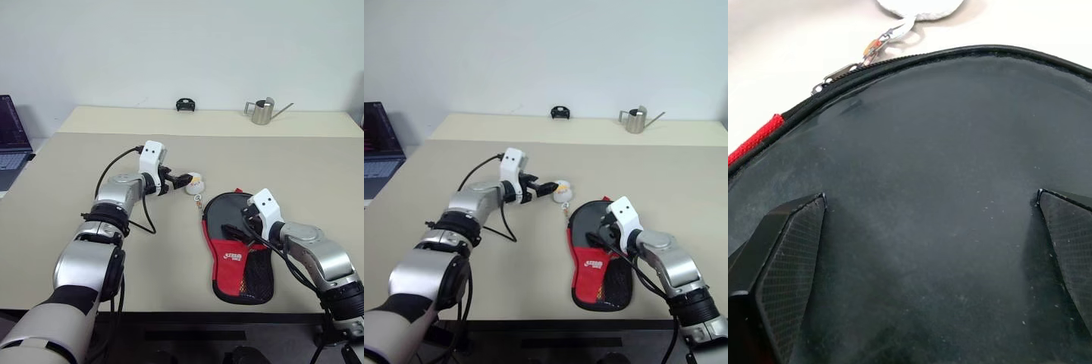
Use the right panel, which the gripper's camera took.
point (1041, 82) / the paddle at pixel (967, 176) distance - 50 mm
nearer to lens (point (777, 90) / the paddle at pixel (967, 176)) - the paddle at pixel (967, 176)
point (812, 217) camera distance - 90 mm
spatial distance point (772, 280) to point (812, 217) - 29 mm
